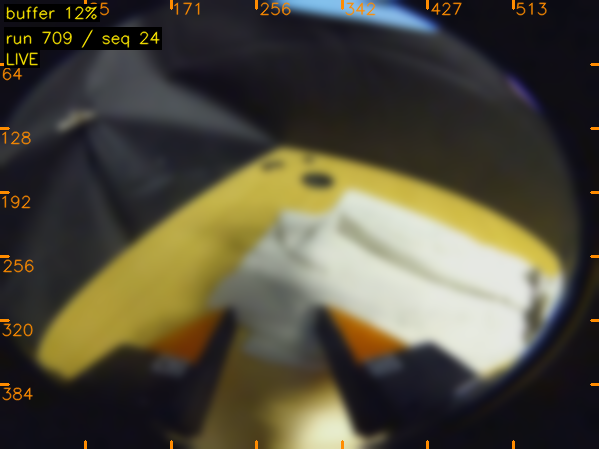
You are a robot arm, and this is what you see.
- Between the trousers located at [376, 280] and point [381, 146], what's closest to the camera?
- the trousers located at [376, 280]
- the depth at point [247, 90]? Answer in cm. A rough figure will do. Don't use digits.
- thirty-one centimetres
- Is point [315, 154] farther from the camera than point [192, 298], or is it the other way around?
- point [315, 154]
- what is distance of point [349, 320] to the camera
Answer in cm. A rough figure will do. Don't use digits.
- twelve centimetres
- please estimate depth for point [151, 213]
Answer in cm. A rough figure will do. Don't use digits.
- forty-four centimetres
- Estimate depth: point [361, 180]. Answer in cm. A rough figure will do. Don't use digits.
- thirty-three centimetres
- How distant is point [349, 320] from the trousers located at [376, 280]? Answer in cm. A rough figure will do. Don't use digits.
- seven centimetres
